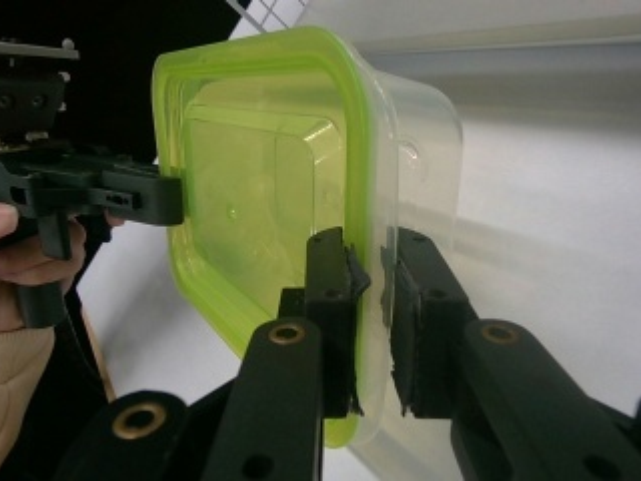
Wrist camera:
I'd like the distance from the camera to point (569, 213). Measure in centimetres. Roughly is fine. about 15 centimetres
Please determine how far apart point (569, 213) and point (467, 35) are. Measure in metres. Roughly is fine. about 0.12 metres
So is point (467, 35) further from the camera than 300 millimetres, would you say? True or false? false
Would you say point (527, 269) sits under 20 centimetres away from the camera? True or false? true
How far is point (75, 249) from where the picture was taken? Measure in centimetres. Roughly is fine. about 27 centimetres
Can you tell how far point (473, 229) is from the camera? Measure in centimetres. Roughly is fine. about 18 centimetres
